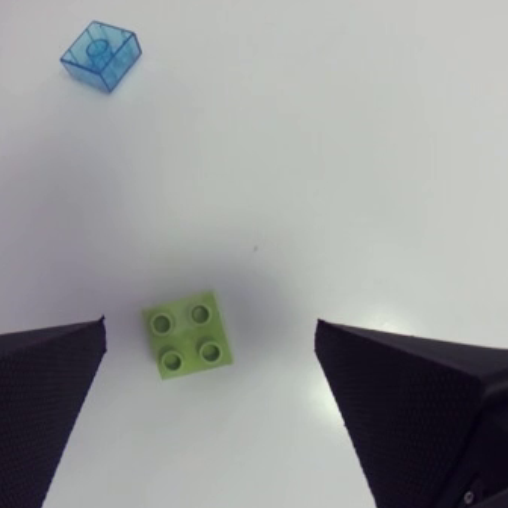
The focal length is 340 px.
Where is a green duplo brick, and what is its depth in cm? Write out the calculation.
Position in the image: (191, 337)
Edges: (149, 346), (222, 325)
Apparent size = √((222 − 149)² + (346 − 325)²) = 76 px
Physical size ≈ 3.2 cm
Distance = focal length × physical size / apparent size = 340 × 3.2 / 76 = 14.3 cm
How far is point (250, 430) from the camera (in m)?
0.149
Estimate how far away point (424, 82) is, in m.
0.169
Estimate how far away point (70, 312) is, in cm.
16.0
